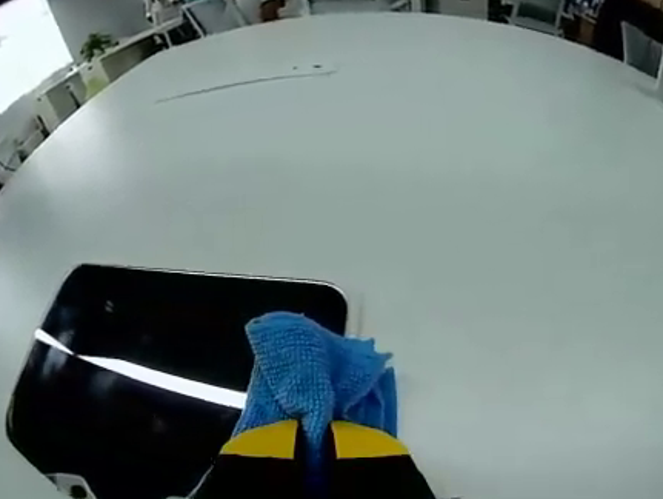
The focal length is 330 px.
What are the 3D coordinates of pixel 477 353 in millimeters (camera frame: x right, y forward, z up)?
(73, 141, -49)

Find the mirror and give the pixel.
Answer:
(148, 381)

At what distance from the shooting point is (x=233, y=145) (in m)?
0.29

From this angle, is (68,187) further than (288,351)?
Yes

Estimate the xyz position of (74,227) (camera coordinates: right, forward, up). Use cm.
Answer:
(-25.9, 25.4, 3.0)

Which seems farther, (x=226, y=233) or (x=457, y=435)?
(x=226, y=233)

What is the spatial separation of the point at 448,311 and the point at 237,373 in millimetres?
110

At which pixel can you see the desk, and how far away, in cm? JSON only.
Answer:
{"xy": [479, 180], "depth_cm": 22.2}

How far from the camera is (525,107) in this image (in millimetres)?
309

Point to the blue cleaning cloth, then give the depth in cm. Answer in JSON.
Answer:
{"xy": [319, 373], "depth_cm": 10.7}

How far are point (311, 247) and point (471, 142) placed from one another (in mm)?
178

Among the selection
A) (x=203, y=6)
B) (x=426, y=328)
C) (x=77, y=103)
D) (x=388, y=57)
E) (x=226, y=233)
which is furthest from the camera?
(x=77, y=103)

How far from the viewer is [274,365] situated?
11.0 cm

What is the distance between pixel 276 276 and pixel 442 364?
10.2cm

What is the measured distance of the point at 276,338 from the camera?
0.382 ft

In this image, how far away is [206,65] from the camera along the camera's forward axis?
1.842 feet

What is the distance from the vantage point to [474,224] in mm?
195

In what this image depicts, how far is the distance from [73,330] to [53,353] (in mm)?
25

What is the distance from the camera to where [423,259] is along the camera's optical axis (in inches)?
7.12

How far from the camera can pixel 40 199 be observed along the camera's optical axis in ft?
1.06
